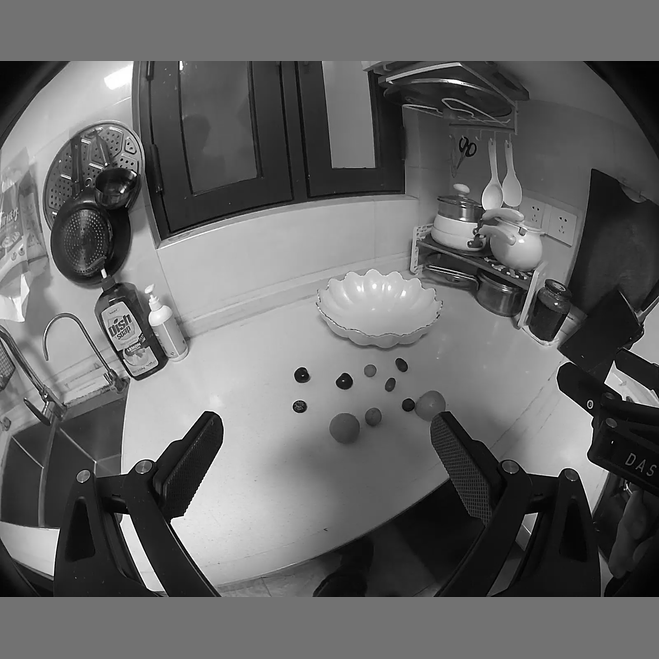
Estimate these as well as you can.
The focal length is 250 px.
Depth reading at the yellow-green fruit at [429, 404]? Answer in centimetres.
~35.0 cm.
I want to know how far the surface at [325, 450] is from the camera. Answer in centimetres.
~34.7 cm.
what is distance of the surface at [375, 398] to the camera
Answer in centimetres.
~41.7 cm.
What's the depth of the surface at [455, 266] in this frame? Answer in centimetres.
~76.6 cm.
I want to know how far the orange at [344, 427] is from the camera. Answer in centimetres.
~34.0 cm.
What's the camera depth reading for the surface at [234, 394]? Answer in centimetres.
~44.1 cm.
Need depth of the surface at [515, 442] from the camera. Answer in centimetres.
~30.4 cm.
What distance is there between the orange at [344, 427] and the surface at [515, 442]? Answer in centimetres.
~28.8 cm.
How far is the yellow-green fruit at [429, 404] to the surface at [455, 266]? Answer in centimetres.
~61.6 cm.
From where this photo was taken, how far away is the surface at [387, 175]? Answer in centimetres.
~67.3 cm.
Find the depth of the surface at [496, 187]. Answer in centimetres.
~48.1 cm.
